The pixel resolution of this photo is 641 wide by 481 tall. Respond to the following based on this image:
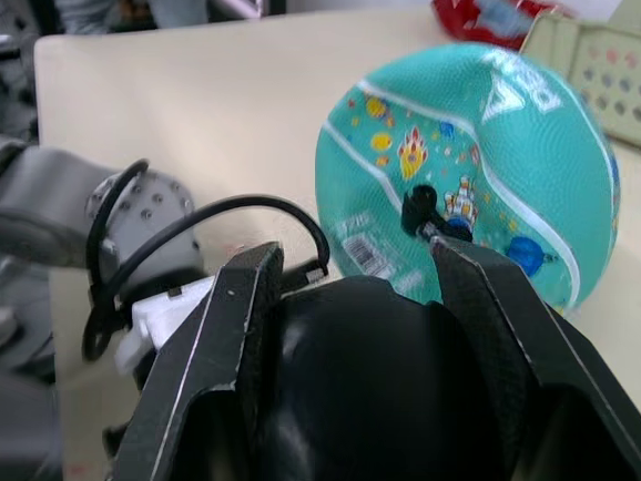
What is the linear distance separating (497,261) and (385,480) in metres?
0.041

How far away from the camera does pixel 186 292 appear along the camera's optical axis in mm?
198

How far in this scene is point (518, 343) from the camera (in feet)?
0.204

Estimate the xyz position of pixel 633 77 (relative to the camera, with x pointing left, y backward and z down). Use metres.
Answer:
(-0.307, -0.414, -0.160)

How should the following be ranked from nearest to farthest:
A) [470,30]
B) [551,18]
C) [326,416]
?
1. [326,416]
2. [551,18]
3. [470,30]

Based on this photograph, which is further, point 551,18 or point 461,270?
point 551,18

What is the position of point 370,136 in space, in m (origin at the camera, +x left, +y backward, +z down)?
(-0.031, -0.262, -0.063)

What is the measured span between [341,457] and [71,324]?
0.878ft

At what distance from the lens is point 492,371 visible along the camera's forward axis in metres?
0.068

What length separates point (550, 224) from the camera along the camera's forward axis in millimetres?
191

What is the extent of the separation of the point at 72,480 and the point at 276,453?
0.207 metres

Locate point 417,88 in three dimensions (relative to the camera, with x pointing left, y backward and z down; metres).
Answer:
(-0.055, -0.239, -0.086)

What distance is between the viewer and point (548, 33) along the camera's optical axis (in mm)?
451

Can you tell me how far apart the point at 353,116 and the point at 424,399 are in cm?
22.1

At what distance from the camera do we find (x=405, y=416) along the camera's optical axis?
66mm

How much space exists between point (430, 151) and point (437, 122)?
1.6cm

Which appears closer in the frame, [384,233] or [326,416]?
[326,416]

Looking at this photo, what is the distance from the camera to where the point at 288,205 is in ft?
0.806

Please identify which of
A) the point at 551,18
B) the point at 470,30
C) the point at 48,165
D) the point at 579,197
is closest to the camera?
the point at 579,197

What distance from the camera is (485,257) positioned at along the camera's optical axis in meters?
0.081

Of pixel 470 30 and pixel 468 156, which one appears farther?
pixel 470 30

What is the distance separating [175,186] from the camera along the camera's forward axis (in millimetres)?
249
